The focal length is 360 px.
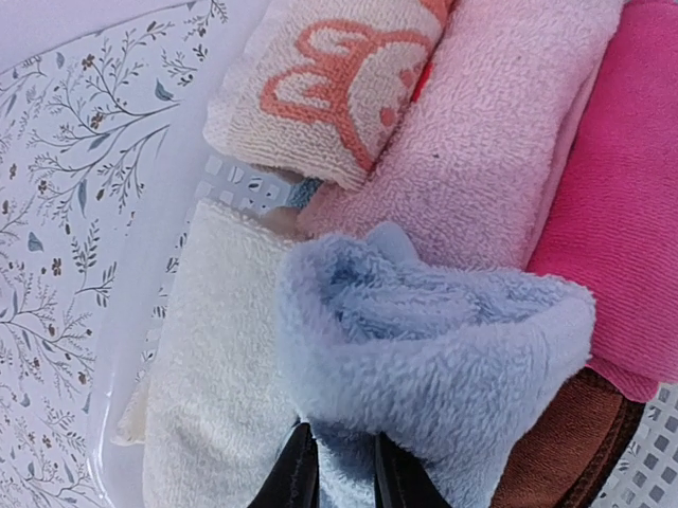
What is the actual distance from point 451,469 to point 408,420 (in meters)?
0.019

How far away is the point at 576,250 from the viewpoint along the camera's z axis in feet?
0.293

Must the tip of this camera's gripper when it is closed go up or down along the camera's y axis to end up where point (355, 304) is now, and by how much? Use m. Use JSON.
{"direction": "up", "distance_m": 0.040}

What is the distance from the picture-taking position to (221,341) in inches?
4.29

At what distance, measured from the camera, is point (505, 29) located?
0.292 feet

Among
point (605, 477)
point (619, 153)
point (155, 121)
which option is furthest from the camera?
point (155, 121)

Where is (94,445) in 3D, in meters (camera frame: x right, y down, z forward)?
(-0.226, 0.178, 0.246)

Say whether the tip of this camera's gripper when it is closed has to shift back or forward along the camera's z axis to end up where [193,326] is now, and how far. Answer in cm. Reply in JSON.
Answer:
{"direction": "forward", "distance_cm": 1.8}

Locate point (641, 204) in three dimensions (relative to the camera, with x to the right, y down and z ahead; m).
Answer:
(0.086, -0.013, 0.078)

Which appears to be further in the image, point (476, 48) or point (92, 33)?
point (92, 33)

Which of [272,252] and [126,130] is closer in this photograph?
[272,252]

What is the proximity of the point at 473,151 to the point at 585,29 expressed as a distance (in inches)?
2.49

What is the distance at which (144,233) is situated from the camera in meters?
0.234

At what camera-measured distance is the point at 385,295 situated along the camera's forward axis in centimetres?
8.6

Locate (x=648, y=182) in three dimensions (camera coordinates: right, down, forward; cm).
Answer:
(9.0, -2.0, 7.7)

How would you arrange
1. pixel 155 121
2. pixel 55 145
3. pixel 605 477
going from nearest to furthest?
pixel 605 477
pixel 155 121
pixel 55 145

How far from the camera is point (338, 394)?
0.071 meters

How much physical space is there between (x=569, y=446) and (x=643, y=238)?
10.6 cm

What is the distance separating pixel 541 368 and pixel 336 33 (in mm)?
104

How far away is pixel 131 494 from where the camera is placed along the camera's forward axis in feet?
0.786

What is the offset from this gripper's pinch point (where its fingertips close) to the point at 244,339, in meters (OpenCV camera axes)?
(-0.031, -0.025, 0.014)

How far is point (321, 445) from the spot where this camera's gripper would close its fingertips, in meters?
0.017

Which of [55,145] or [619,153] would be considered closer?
[619,153]

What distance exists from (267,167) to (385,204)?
0.038m

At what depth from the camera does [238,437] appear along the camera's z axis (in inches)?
4.38

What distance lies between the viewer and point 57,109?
257 mm

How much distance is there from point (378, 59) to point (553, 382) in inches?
3.73
